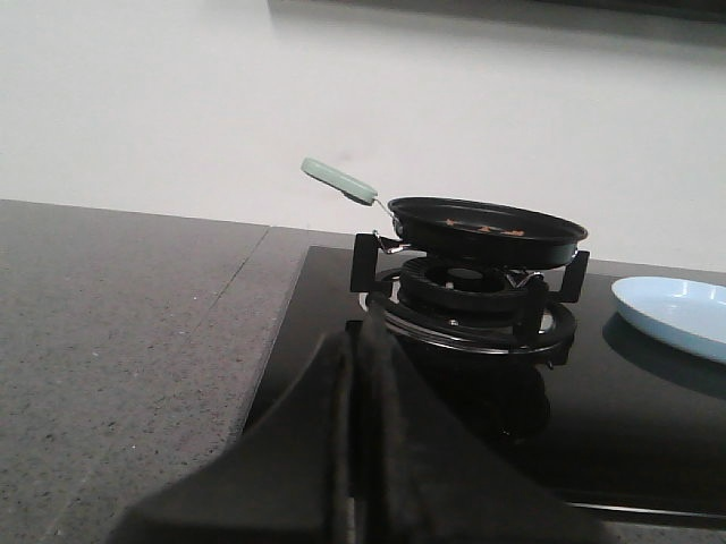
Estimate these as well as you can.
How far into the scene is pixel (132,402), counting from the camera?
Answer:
0.309 metres.
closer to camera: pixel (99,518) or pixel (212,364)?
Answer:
Pixel (99,518).
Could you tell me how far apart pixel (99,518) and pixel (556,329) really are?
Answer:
0.346 metres.
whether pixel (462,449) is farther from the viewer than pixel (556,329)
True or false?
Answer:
False.
